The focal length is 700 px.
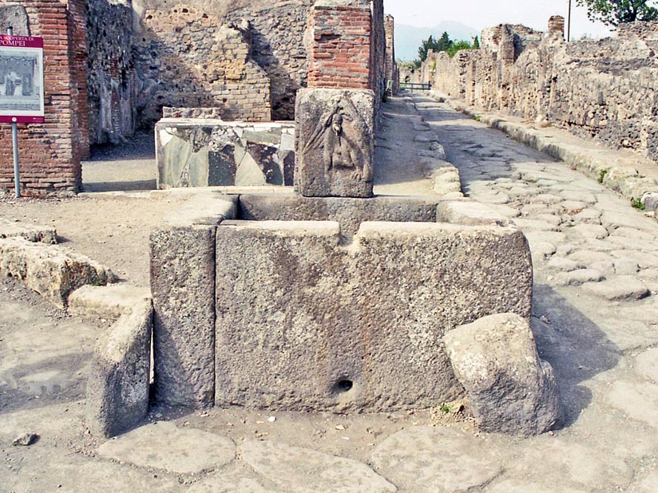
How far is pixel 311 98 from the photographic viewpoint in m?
3.63

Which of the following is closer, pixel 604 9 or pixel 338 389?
pixel 338 389

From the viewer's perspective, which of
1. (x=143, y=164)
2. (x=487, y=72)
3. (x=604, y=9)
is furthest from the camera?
(x=604, y=9)

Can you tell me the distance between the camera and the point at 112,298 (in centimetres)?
425

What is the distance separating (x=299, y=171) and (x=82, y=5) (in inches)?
300

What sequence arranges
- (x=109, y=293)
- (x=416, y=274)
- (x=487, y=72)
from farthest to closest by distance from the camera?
(x=487, y=72) → (x=109, y=293) → (x=416, y=274)

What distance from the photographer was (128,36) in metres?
13.7

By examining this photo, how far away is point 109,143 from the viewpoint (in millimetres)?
12572

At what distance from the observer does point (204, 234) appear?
2956 millimetres

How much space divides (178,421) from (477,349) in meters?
1.30

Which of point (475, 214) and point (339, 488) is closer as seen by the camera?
point (339, 488)

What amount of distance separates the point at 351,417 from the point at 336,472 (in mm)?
481

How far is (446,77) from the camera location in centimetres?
4067

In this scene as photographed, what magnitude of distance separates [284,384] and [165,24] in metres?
12.4

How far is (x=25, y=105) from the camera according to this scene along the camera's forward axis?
756cm

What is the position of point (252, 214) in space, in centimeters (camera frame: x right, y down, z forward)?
(-42, -18, 386)

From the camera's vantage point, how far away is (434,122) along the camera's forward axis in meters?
18.7

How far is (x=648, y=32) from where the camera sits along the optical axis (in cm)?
2124

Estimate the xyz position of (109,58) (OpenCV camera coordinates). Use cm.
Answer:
(-393, -337, 1267)

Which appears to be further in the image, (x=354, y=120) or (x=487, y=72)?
(x=487, y=72)

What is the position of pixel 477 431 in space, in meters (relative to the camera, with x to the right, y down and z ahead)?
(0.62, 0.77, 2.89)

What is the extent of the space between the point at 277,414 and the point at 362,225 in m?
0.91

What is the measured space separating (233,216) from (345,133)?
0.72 m
